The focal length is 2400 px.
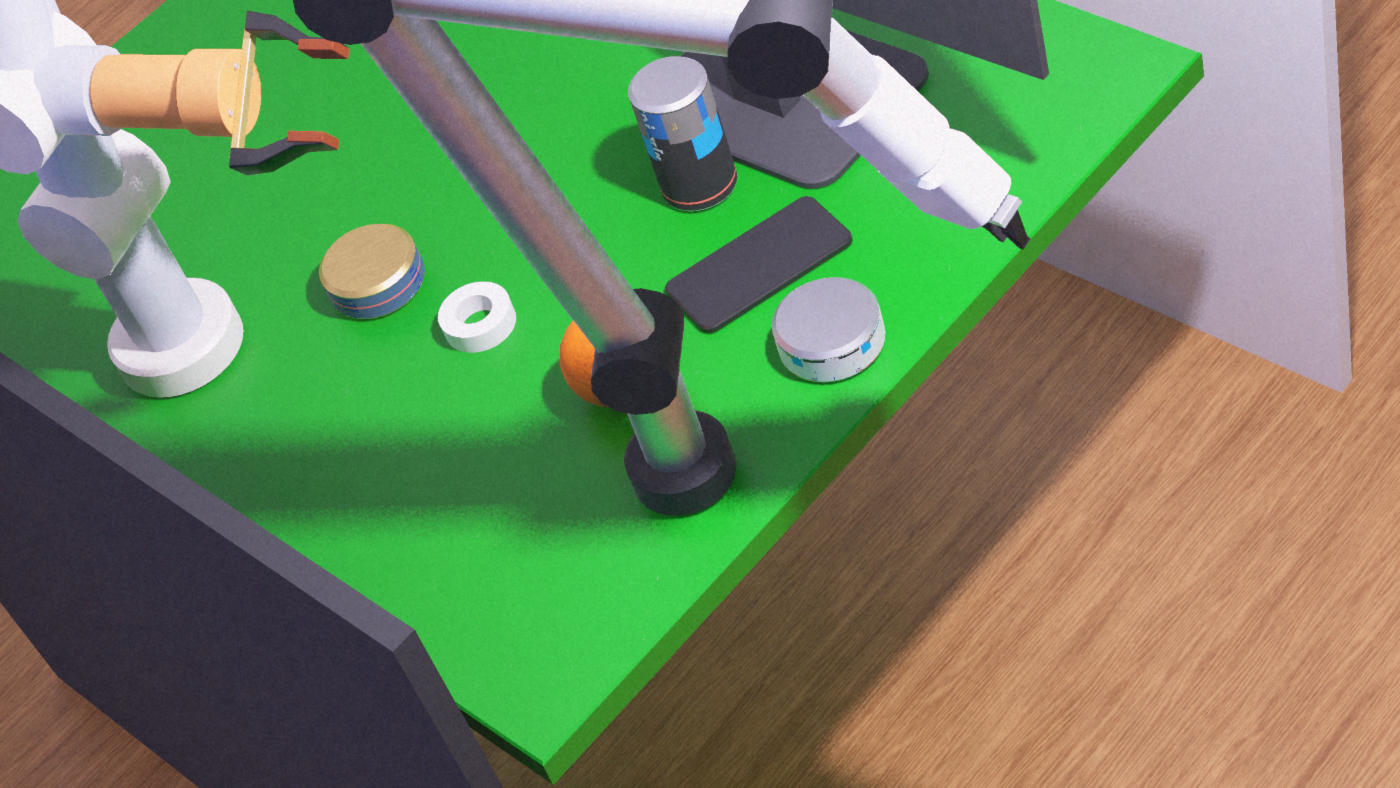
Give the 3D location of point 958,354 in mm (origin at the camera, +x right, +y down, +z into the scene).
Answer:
(286, -44, 2658)

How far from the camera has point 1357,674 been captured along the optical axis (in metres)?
2.283

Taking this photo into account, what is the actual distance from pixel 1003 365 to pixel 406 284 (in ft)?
2.795

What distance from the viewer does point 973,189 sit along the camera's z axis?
60.09 inches

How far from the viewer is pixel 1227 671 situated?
7.606 feet

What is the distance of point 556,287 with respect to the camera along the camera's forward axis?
1.644 m

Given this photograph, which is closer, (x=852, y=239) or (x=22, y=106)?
(x=22, y=106)

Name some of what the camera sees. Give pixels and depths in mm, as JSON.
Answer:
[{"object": "phone", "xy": [758, 264], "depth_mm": 1947}, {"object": "can", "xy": [828, 329], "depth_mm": 1847}]

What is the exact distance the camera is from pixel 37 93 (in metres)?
1.723

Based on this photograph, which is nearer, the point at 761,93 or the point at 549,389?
the point at 761,93

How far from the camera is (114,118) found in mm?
1723

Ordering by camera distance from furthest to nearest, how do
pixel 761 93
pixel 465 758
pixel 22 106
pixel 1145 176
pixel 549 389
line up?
pixel 1145 176, pixel 549 389, pixel 22 106, pixel 465 758, pixel 761 93

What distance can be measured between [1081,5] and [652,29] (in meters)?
0.996

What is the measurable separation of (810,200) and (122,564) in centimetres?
63.0

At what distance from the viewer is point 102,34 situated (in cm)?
341.7

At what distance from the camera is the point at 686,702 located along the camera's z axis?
244.1cm

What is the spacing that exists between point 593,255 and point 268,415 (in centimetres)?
45.5

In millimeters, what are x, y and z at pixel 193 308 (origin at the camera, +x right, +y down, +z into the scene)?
(-423, -71, 2005)
